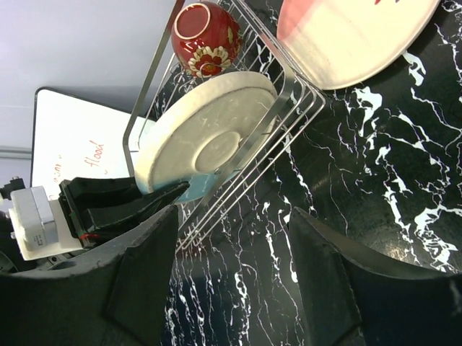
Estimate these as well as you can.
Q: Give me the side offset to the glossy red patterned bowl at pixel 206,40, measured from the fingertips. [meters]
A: left: 0.037 m
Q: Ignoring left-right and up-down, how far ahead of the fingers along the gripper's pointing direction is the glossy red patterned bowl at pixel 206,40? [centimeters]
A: 33.1 cm
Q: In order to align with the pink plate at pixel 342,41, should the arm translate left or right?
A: right
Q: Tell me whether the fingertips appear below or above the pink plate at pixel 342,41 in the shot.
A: below
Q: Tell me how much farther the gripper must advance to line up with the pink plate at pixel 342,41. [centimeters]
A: 26.4 cm
